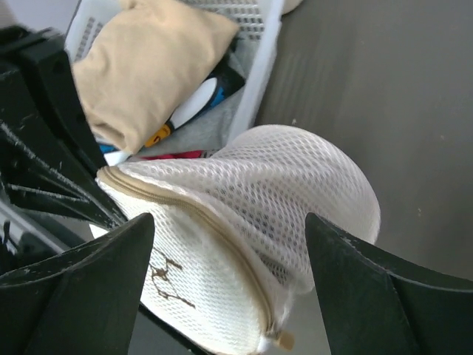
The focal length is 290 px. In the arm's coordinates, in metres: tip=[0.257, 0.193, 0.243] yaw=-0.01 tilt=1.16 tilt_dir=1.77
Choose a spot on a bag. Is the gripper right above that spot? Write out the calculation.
Bag: at (243, 214)
Spot straight below the gripper: (232, 220)
Offset right in the picture ≈ 0.001 m
Offset up in the picture ≈ 0.005 m
Picture right, in the arm's axes = (cos(yaw), sin(yaw)) = (cos(-0.01), sin(-0.01)) = (1.000, -0.010)
Picture up, in the arm's axes = (-sin(yaw), cos(yaw)) = (0.010, 1.000)
Move = offset right · picture right + offset up · picture up = 0.001 · (1.000, -0.010) + 0.005 · (0.010, 1.000) = (0.001, 0.005) m
Goal = tip + move = (0.257, 0.193) + (0.001, 0.005) = (0.258, 0.198) m
Length of the move = √(0.001² + 0.005²) = 0.005 m
Lined up (within 0.02 m)? 0.005 < 0.02, so yes
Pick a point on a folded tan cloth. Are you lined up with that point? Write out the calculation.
Folded tan cloth: at (148, 66)
Spot straight below the gripper: (232, 220)
Offset right in the picture ≈ -0.175 m
Offset up in the picture ≈ 0.215 m
Picture right, in the arm's axes = (cos(yaw), sin(yaw)) = (cos(-0.01), sin(-0.01)) = (1.000, -0.010)
Picture up, in the arm's axes = (-sin(yaw), cos(yaw)) = (0.010, 1.000)
Move = offset right · picture right + offset up · picture up = -0.175 · (1.000, -0.010) + 0.215 · (0.010, 1.000) = (-0.173, 0.217) m
Goal = tip + move = (0.257, 0.193) + (-0.173, 0.217) = (0.084, 0.410) m
Length of the move = √((-0.173)² + 0.217²) = 0.278 m
Lined up (within 0.02 m)? 0.278 ≥ 0.02, so no
